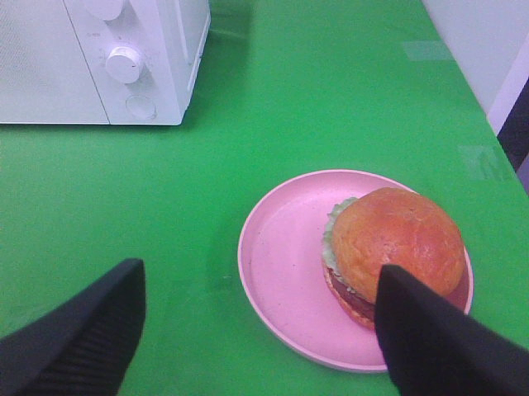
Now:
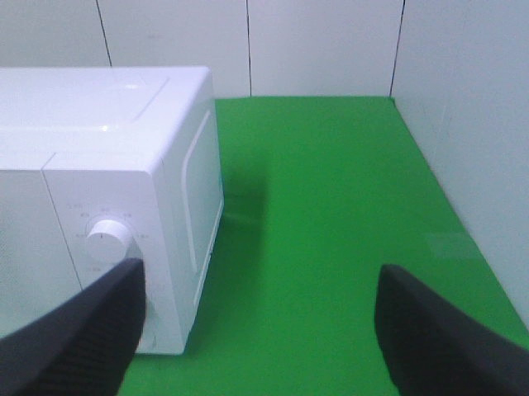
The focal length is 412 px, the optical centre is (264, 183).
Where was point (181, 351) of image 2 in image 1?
[179, 122]
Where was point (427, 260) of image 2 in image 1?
[402, 62]
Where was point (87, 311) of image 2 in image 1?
on the gripper
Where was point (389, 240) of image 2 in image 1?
[368, 47]
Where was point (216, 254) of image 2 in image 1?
[206, 61]
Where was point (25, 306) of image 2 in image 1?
[35, 79]
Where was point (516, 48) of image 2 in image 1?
out of view
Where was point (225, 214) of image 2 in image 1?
[212, 30]
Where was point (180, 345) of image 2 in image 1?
[178, 116]
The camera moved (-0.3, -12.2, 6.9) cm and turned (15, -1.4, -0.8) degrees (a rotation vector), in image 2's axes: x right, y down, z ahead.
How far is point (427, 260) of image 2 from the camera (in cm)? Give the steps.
In image 1: (402, 62)
Lens distortion: small
With the camera's turn undone = (402, 62) rotated by (-15, 1.4, 0.8) degrees = (408, 175)
Shift in y = 175 - 260 = -85 px
Pixels from centre = 175 - 183 = -8 px
Depth = (focal length · move down - pixels from centre · move ahead) / shift = (412 · (-12.2) - (-8) · 6.9) / (-85) = (-5026.4 - (-55.2)) / (-85) = -4971.2 / (-85) = 58.5 cm
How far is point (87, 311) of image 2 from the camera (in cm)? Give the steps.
In image 1: it moves with the camera, so can't triangulate
Depth by eye ≈ 8.4 cm
